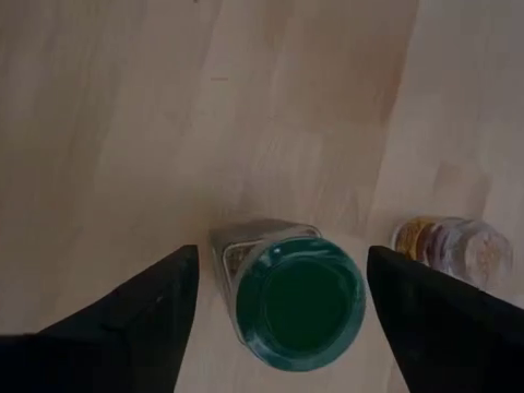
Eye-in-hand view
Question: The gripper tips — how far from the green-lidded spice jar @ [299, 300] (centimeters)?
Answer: approx 1.2 cm

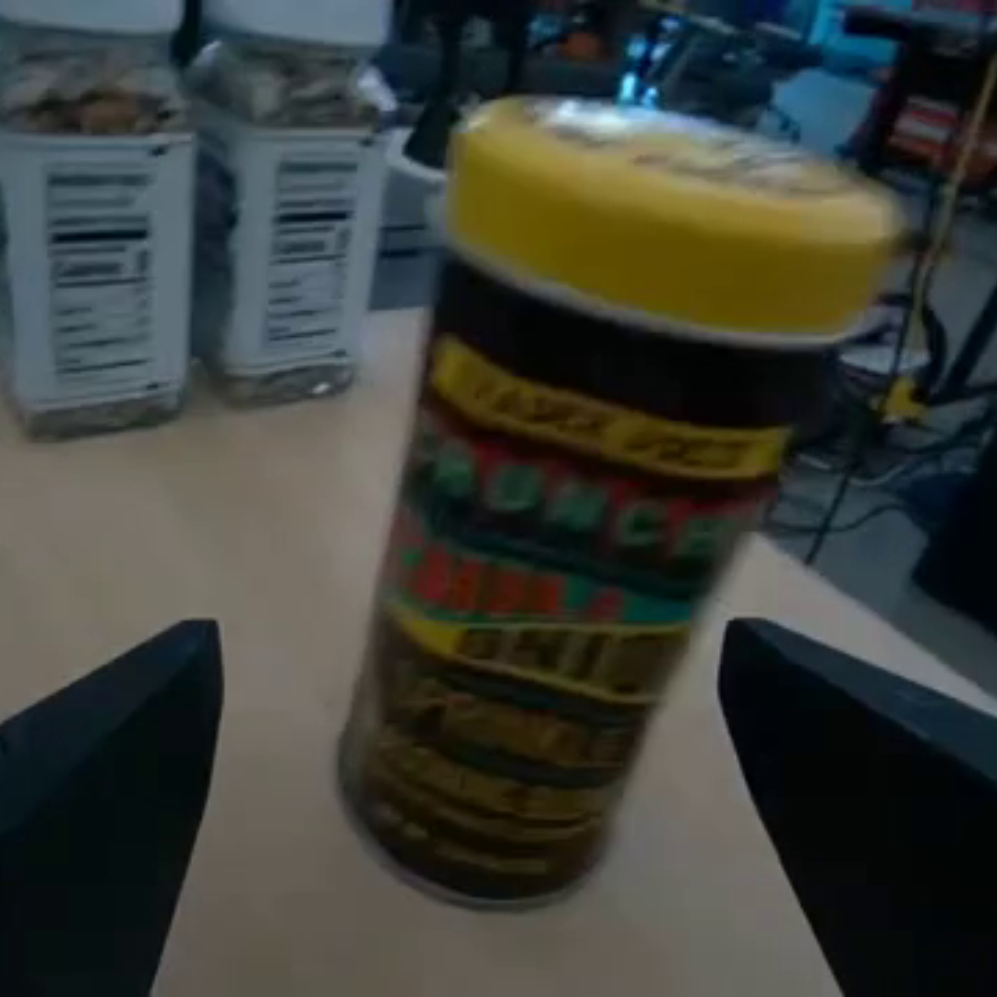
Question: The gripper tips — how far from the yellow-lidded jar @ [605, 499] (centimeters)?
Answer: approx 2.4 cm

